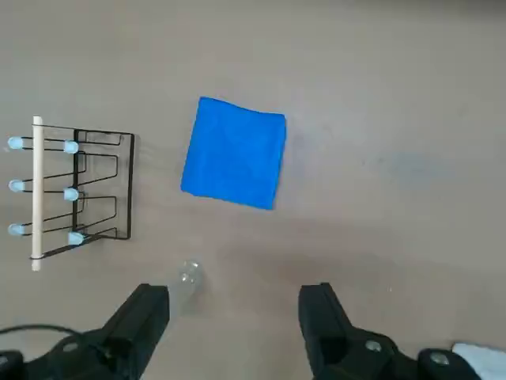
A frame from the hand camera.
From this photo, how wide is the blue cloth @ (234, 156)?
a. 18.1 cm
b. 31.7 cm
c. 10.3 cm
a

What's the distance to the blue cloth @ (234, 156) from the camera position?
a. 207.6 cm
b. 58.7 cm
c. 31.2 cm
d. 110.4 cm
b

